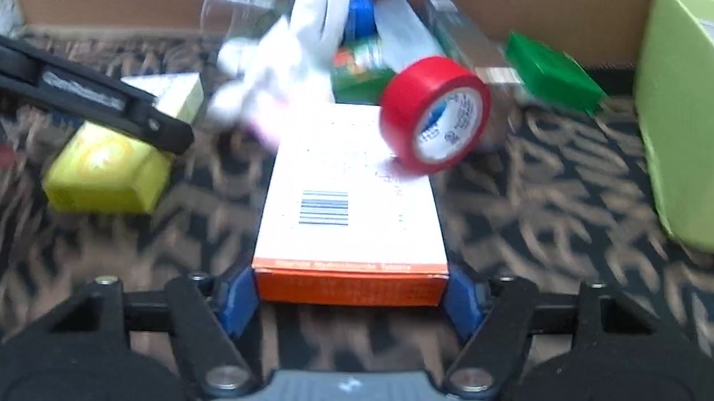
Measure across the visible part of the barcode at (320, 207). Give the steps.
Real span ≈ 1.6 cm
Opposite edges: (300, 207), (347, 208)
Span in pixels = √((347 − 300)² + (208 − 207)²) = 47 px
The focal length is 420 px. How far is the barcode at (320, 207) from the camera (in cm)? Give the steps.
Depth = focal length × real span / span in pixels = 420 × 1.6 / 47 = 14.3 cm
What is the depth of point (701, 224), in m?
0.14
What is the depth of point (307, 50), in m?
0.28
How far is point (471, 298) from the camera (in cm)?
9.8
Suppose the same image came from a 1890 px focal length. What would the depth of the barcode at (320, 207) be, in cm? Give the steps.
Depth = focal length × real span / span in pixels = 1890 × 1.6 / 47 = 64.3 cm
